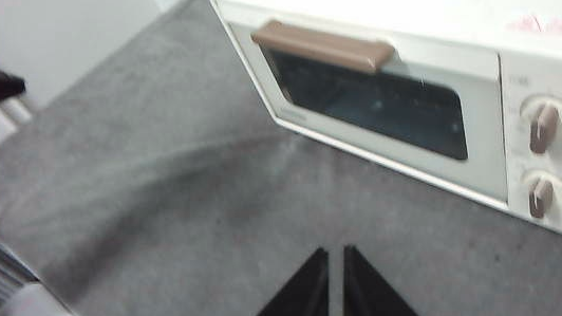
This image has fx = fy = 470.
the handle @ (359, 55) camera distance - 35.3 cm.
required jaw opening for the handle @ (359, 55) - 2.3 cm.
